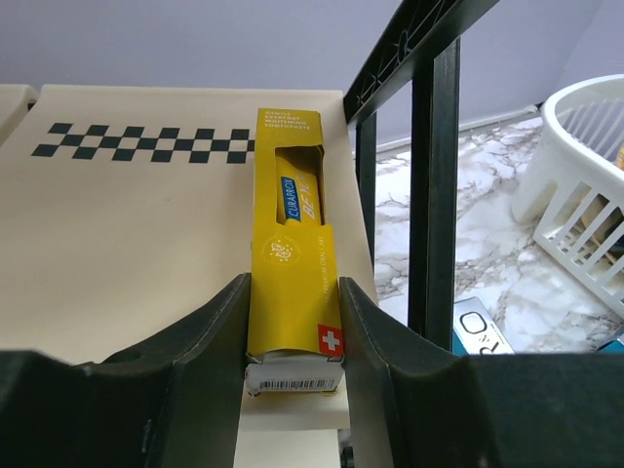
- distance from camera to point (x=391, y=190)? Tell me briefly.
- The camera sees point (x=391, y=190) at a depth of 572 millimetres.
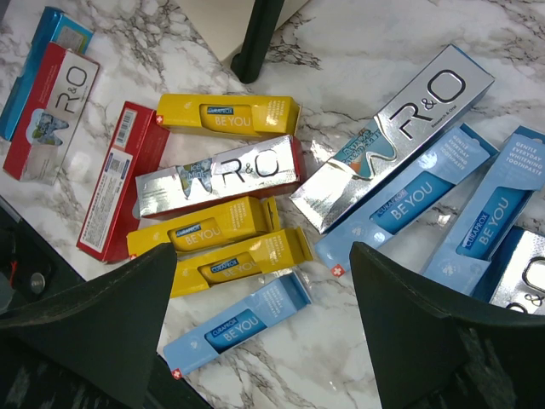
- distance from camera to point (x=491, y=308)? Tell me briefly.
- The camera sees point (x=491, y=308) at a depth of 77 millimetres.
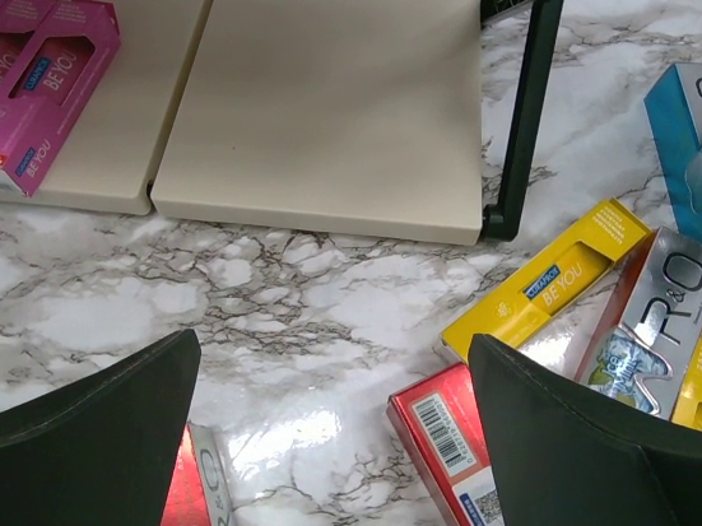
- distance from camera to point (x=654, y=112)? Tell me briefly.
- The camera sees point (x=654, y=112) at a depth of 410 millimetres.
